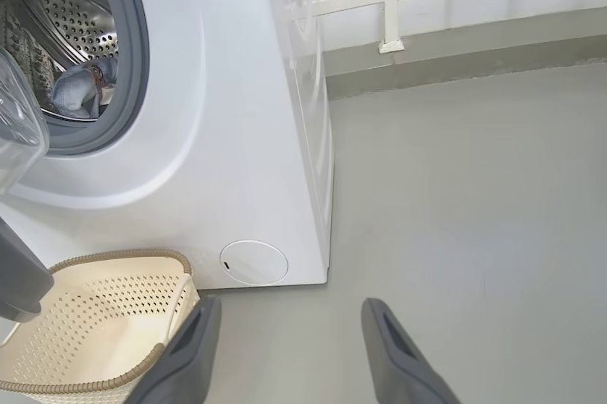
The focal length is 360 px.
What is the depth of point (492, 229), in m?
0.584
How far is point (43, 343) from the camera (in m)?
0.553
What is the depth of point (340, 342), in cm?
50.1
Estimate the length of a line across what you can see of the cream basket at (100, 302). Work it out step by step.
Real size ≈ 23.6 cm
Opposite edges: (28, 395), (142, 249)
Apparent size = √((142 − 28)² + (395 − 249)²) = 185 px
